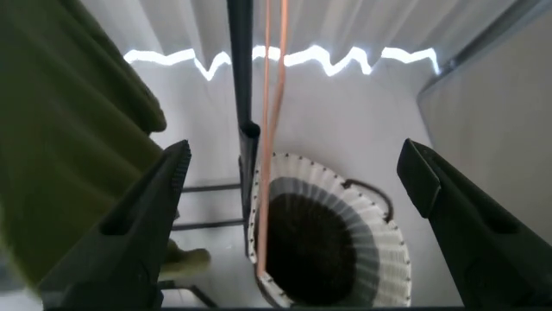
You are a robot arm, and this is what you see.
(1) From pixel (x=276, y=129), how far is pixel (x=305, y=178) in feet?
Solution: 1.5
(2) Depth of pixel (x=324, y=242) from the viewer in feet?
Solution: 3.5
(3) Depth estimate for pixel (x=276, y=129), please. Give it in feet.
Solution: 4.0
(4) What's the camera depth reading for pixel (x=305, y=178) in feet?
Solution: 2.7
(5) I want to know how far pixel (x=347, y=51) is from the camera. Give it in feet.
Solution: 4.4
